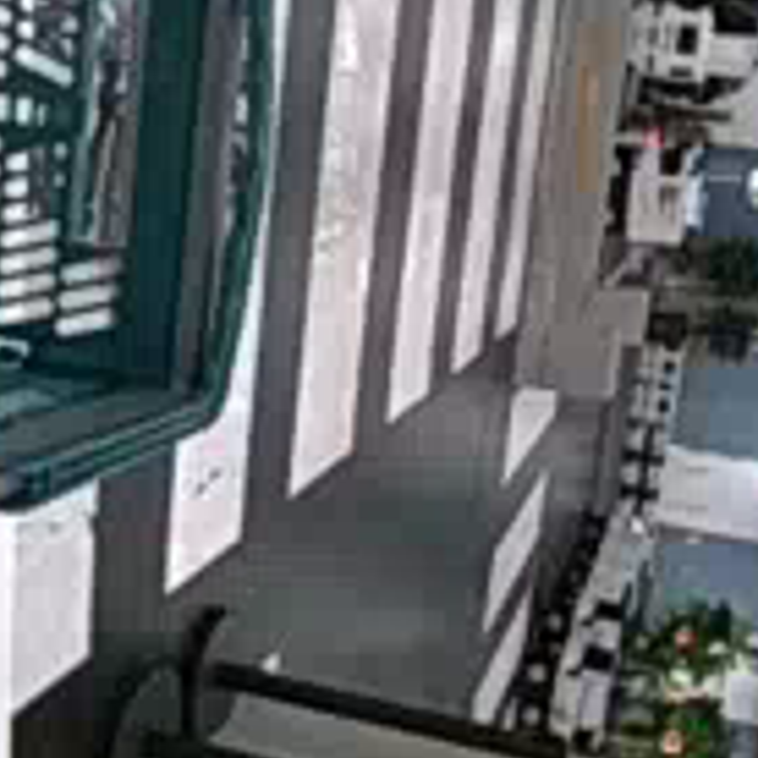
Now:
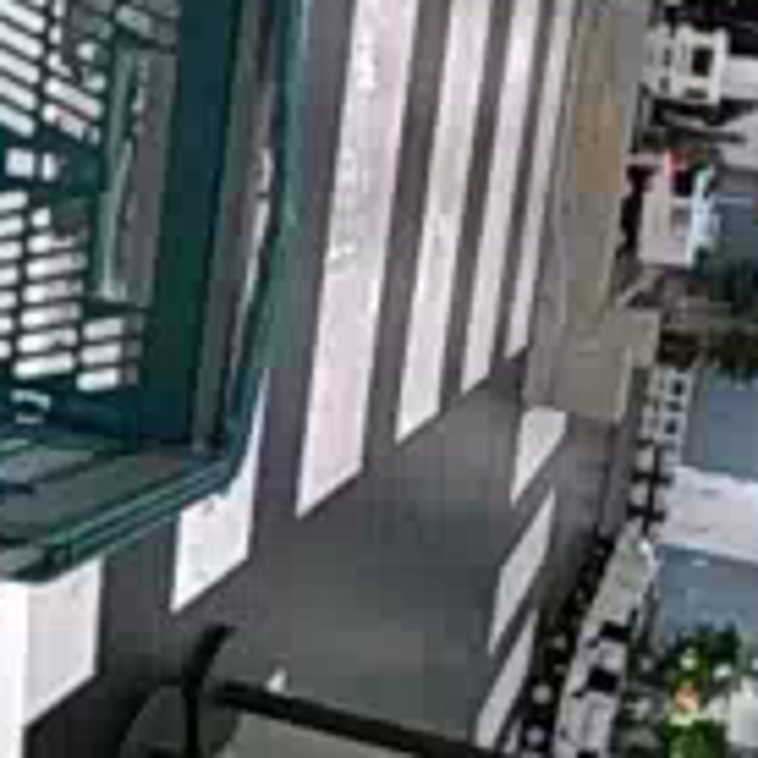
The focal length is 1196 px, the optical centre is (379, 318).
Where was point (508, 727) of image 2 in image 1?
[504, 706]
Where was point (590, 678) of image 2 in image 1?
[585, 656]
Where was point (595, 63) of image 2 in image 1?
[582, 40]
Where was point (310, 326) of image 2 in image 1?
[299, 307]
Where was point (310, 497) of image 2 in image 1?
[302, 476]
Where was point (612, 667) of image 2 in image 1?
[607, 645]
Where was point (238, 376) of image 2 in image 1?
[218, 318]
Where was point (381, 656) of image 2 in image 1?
[376, 636]
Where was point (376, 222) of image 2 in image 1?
[364, 200]
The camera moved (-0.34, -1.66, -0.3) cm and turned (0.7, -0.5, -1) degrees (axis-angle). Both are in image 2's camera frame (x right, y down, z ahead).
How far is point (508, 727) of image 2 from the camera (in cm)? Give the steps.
Match in image 1: (504, 706)
Lens distortion: small
Without the rotation = (504, 706) rotated by (-0.7, 0.5, 1) degrees = (508, 725)
Disparity in y = 725 - 727 = -2 px, too small to triangulate
Depth ≈ 839.7 cm
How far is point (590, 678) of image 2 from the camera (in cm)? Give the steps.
Match in image 1: (585, 656)
Lens distortion: small
Without the rotation = (585, 656) rotated by (-0.7, 0.5, 1) degrees = (590, 676)
Disparity in y = 676 - 678 = -2 px, too small to triangulate
Depth ≈ 954.0 cm
